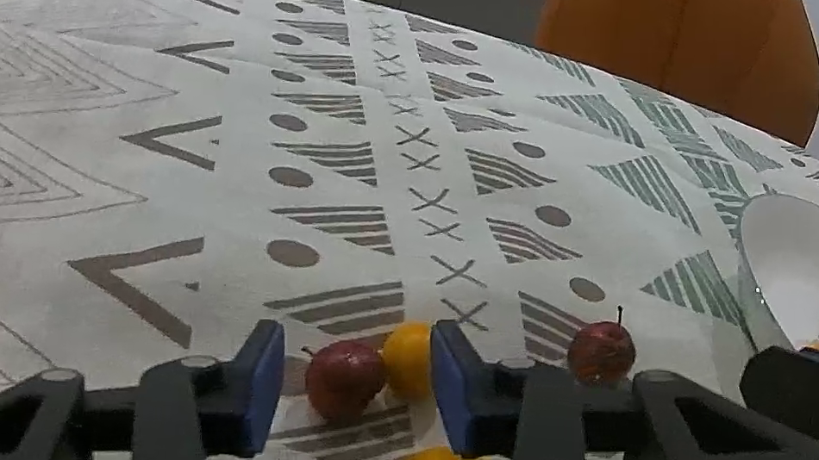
Input: Is the dark red apple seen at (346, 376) thinner than 4 centimetres in width? (Y/N)
Output: Y
Input: As the camera sees it, how much left or right, up or down, and forward or back does the dark red apple seen at (346, 376) need to travel to get to the small orange fruit seen at (408, 345)? [centimeters] Round it.
Output: right by 2 / up by 1 / forward by 2
